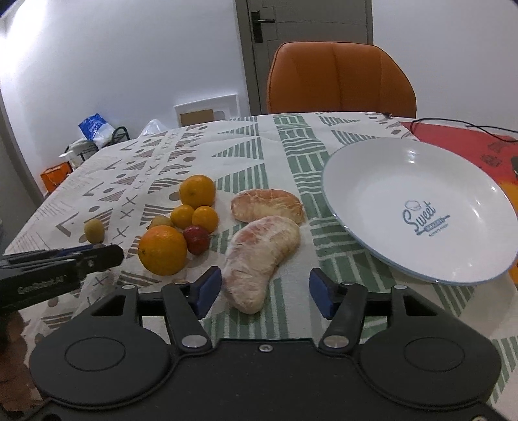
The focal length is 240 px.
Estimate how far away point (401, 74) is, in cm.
57.1
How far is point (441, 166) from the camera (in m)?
0.223
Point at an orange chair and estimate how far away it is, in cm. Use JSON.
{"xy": [340, 81], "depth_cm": 64.0}
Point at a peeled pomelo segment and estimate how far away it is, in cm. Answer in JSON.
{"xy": [262, 256], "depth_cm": 16.6}
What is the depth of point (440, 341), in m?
0.046
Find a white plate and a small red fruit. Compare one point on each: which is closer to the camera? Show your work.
White plate: at (372, 181), depth ≈ 23.6 cm
Small red fruit: at (197, 239), depth ≈ 19.4 cm
Compare the depths: 19.4 < 23.6
Answer: small red fruit
